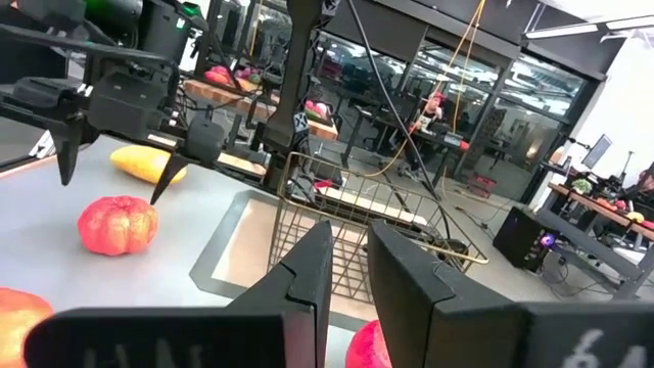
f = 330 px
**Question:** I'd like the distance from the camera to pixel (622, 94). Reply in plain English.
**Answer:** In this image, the depth of pixel (622, 94) is roughly 423 cm.

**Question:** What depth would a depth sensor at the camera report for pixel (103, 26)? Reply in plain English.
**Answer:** Pixel (103, 26) is at a depth of 28 cm.

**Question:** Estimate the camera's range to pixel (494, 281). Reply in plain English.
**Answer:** In camera coordinates, pixel (494, 281) has a depth of 264 cm.

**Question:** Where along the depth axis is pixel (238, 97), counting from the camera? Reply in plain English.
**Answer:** Pixel (238, 97) sits 161 cm from the camera.

